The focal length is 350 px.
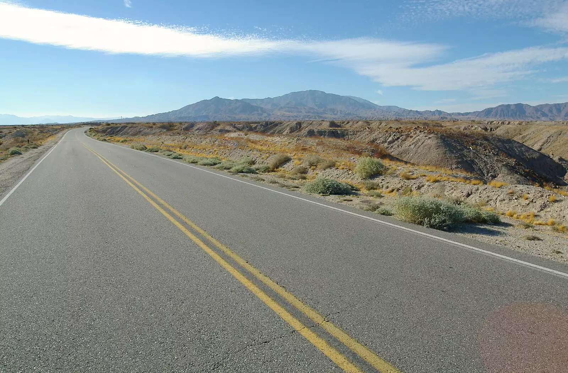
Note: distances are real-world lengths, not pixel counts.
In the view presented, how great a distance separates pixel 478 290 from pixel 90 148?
3646cm

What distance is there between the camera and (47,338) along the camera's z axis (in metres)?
3.22

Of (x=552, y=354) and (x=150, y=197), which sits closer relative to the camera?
(x=552, y=354)

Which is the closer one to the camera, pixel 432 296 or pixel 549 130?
pixel 432 296

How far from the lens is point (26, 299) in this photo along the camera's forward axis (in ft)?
13.0

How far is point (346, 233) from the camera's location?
260 inches

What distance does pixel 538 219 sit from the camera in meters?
9.20

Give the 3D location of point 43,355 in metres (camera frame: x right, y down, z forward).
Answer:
(-2.07, 1.46, 2.99)

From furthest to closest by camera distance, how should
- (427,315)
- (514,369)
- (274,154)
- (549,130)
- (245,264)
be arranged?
(549,130), (274,154), (245,264), (427,315), (514,369)

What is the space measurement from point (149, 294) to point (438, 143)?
126ft

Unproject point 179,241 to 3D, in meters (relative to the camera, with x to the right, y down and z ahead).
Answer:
(-1.81, 0.96, 5.99)

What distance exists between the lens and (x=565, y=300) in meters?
3.96

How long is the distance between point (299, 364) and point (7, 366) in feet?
7.90

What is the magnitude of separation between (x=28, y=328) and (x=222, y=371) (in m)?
2.11

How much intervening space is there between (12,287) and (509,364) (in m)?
5.44

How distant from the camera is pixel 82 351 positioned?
3.03m

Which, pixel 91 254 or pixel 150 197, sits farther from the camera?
pixel 150 197

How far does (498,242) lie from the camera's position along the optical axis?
641 centimetres

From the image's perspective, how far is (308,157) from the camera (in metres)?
19.8

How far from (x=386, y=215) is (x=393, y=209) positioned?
22 cm

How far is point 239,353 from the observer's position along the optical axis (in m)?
2.96

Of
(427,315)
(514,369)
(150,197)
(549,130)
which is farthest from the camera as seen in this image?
(549,130)

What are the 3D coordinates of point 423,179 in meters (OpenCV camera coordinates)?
(5.63, -0.30, 13.94)
